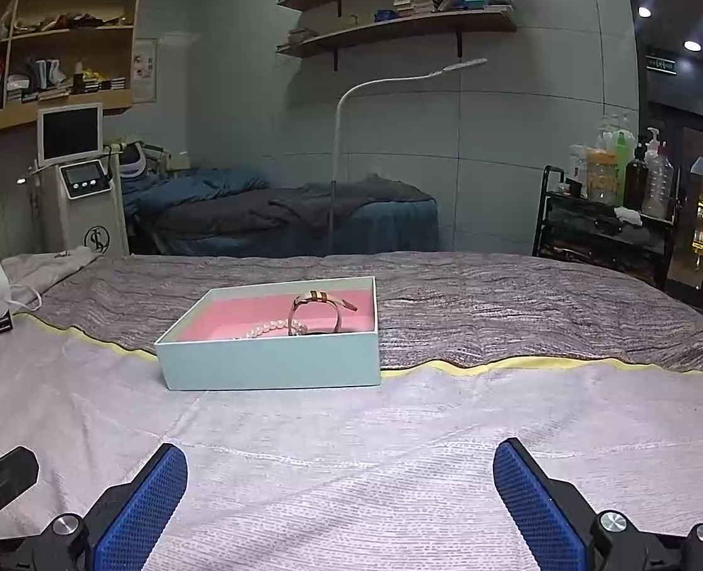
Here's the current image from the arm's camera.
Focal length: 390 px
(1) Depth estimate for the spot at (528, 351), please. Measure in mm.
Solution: 326 millimeters
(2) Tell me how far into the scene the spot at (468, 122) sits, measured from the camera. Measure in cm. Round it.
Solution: 144 centimeters
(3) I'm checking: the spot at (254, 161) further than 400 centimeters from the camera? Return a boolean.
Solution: false
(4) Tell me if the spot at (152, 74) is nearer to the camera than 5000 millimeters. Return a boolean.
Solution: true
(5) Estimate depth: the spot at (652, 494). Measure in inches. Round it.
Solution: 6 inches
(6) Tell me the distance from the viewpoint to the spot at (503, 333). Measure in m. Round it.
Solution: 0.37 meters
